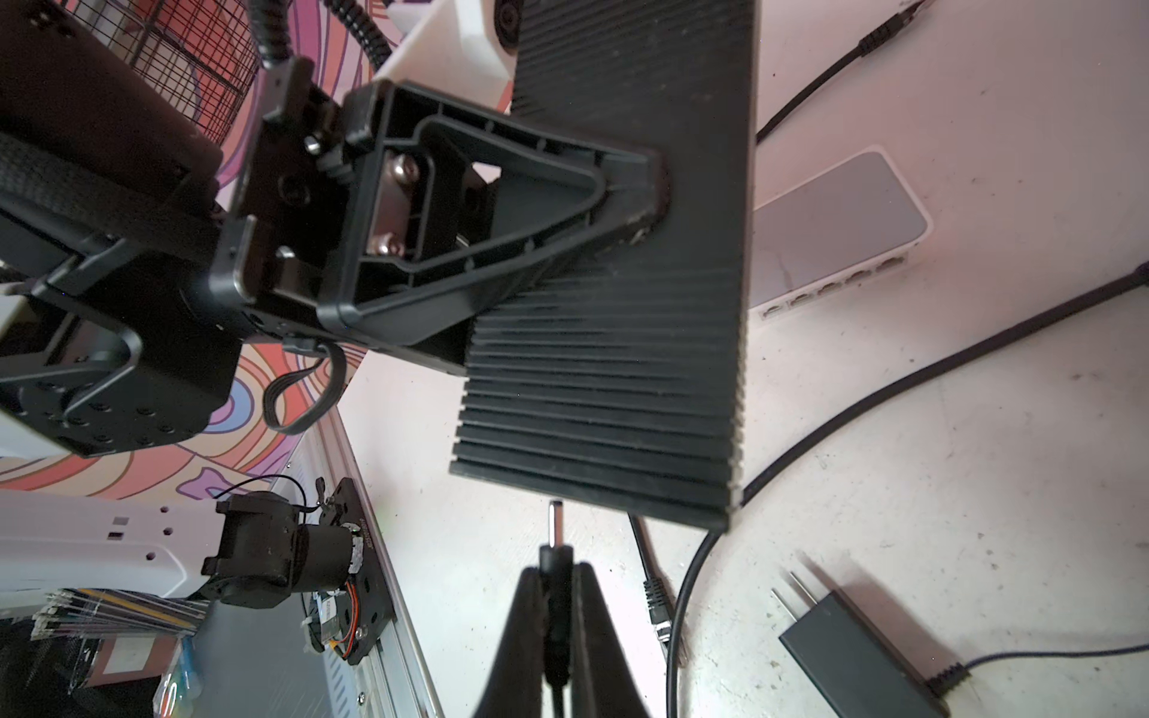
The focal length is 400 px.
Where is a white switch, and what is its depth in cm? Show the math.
Pixel: (833, 229)
Endpoints: (802, 183), (850, 284)
Apparent size = sqrt((850 - 802)**2 + (284 - 183)**2) = 112 px
Actual size ~ 6.9 cm
Depth = focal length * actual size / apparent size = 400 * 6.9 / 112 = 24.6 cm
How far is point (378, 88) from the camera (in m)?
0.11
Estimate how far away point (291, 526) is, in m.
0.40
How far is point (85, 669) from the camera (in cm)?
64.7
